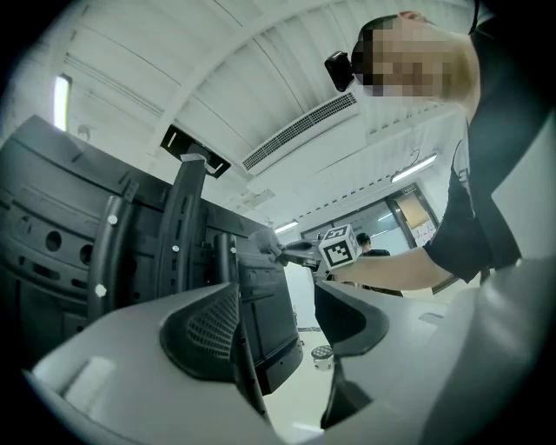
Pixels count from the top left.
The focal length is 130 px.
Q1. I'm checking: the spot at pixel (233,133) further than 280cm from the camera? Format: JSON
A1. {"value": false}

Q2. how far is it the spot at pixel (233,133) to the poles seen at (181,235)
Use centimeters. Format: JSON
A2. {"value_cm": 152.7}

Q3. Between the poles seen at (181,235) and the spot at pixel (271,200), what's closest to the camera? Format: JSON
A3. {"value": "poles seen at (181,235)"}

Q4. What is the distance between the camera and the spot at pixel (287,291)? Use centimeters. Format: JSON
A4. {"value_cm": 60.9}

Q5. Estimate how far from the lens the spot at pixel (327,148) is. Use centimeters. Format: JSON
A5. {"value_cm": 137.1}

